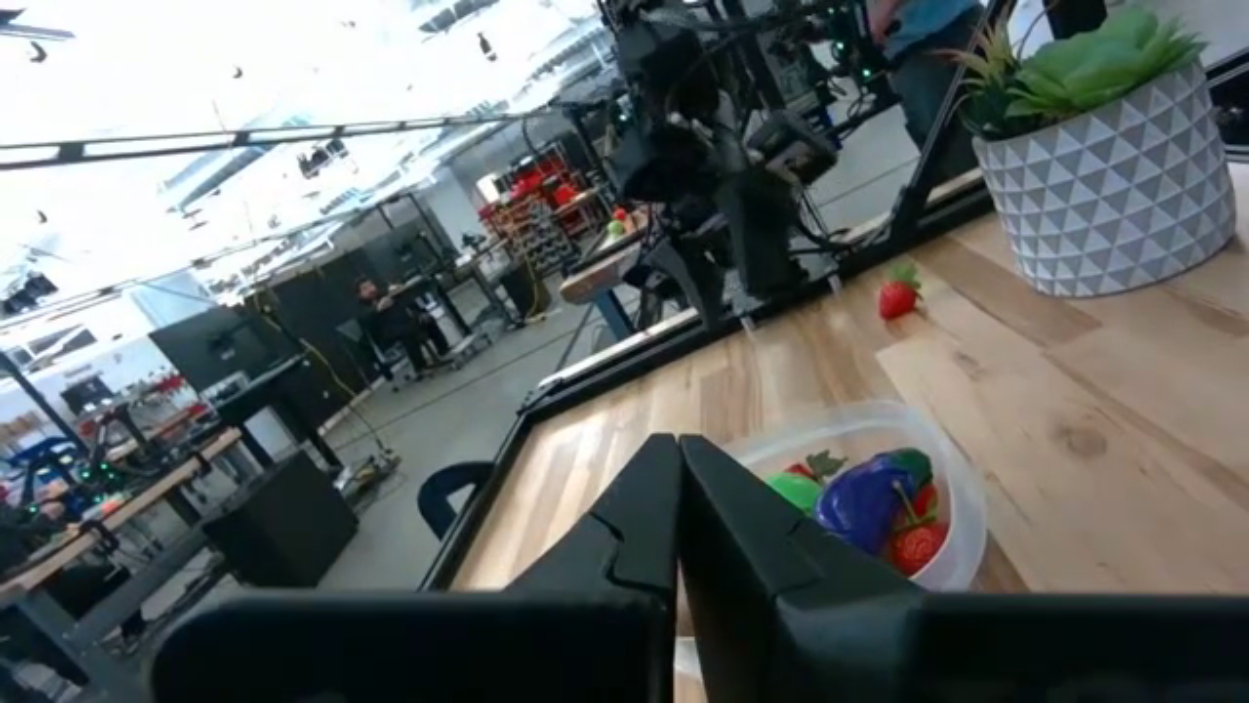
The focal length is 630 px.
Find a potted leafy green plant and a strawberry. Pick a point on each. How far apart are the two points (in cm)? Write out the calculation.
Potted leafy green plant: pixel (1086, 116), depth ≈ 40.3 cm
Strawberry: pixel (900, 291), depth ≈ 58.3 cm
Difference in the image plane ≈ 10.5 cm
Depth difference = 58.3 - 40.3 = 18.0 cm
Distance = sqrt(difference in the image plane^2 + depth difference^2) = sqrt(10.5^2 + 18.0^2) = 20.8 cm
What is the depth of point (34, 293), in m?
4.30
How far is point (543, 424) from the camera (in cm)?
85.7
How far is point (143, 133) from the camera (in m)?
4.45
